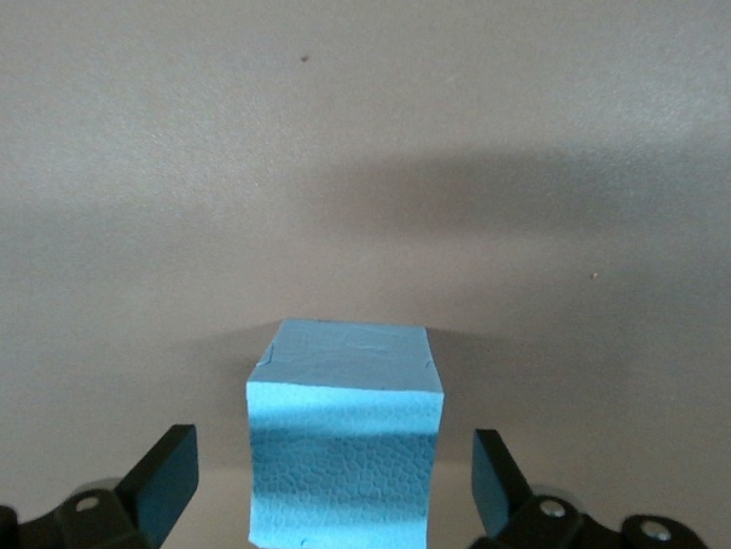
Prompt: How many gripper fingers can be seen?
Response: Two

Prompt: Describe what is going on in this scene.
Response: A textured blue block sits on a plain grey surface between two black gripper fingers. The fingers are open on either side of it, and soft shadows fall across the surface.

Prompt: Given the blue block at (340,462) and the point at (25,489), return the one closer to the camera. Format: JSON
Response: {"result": "blue block at (340,462)"}

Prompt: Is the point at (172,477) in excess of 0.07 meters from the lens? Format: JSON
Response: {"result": true}

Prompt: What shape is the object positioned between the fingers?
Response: It is a rectangular block with flat faces.

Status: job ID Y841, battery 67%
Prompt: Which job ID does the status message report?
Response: Y841

